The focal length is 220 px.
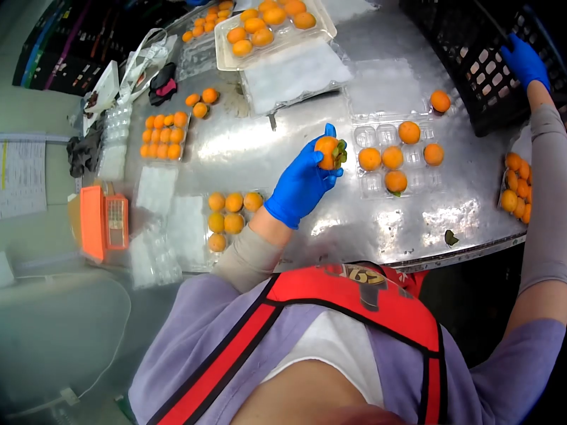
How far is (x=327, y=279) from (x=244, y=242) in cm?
15.8

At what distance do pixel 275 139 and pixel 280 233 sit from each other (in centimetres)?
28.2

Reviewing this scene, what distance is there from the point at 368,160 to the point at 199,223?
0.470m

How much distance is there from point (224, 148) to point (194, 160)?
0.350 ft

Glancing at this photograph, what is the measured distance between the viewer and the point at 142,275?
2.102ft

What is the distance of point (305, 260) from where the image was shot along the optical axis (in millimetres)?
524

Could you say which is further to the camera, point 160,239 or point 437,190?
point 160,239

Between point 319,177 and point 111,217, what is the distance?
2.555 feet

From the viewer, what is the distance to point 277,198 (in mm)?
332

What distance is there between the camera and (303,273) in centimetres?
26.6

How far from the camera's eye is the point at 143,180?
0.641m

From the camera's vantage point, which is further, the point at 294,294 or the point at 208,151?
the point at 208,151

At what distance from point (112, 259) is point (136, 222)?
1.152 feet

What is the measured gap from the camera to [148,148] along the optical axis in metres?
0.609

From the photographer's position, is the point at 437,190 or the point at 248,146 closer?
the point at 437,190

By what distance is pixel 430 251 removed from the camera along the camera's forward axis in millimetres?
427

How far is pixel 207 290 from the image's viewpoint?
0.279 metres

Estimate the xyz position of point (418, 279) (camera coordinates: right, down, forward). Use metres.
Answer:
(0.332, 0.160, 0.439)

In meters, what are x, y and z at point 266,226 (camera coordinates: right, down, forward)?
(-0.026, 0.022, 0.341)

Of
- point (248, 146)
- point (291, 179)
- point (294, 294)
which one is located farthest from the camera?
point (248, 146)

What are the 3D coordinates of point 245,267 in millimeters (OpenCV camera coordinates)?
(-61, 90, 346)

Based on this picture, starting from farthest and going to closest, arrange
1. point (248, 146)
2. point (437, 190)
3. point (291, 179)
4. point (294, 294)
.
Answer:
point (248, 146)
point (437, 190)
point (291, 179)
point (294, 294)

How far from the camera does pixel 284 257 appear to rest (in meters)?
0.545
